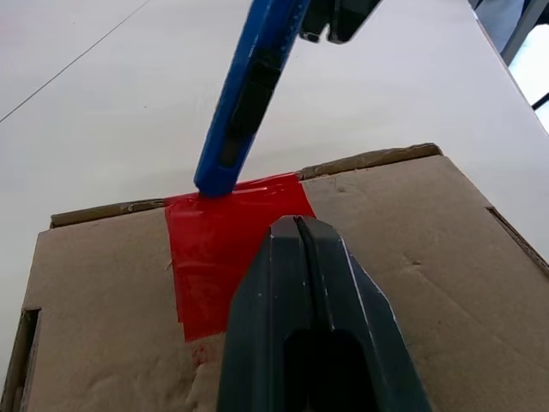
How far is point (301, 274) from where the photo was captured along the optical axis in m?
0.066

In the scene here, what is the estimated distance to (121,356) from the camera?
84 mm

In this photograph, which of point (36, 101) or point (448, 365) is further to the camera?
point (36, 101)

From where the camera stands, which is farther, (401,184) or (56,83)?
(56,83)

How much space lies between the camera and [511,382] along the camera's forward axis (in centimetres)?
7.7

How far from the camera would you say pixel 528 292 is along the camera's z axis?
0.089 meters

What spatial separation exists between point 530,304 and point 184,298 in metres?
0.091

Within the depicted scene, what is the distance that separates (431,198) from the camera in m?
0.118

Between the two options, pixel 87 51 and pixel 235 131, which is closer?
pixel 235 131

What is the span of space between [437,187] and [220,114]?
81 mm

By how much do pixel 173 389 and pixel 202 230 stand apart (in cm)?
4.4

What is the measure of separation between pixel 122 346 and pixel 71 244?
4.1cm

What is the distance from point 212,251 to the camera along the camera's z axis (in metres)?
0.101

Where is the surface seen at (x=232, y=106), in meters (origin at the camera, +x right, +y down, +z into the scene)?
(-0.012, -0.029, 0.097)

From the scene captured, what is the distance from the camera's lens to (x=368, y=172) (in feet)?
0.415

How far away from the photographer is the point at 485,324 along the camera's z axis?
89 millimetres

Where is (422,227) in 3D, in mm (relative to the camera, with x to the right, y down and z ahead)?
(47, 7, 108)
